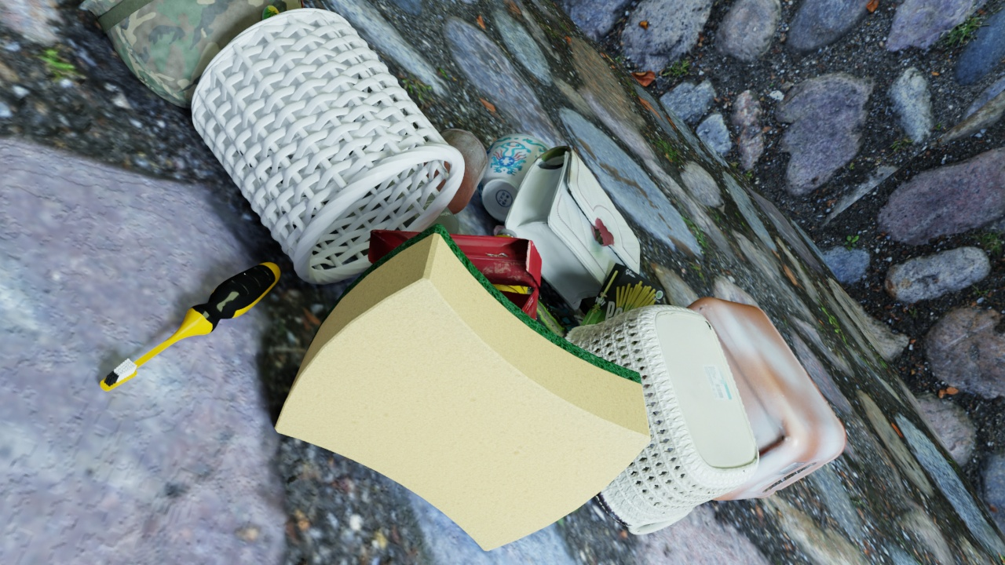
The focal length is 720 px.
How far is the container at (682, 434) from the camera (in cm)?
82.0
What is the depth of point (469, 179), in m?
0.915
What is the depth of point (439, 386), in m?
0.543
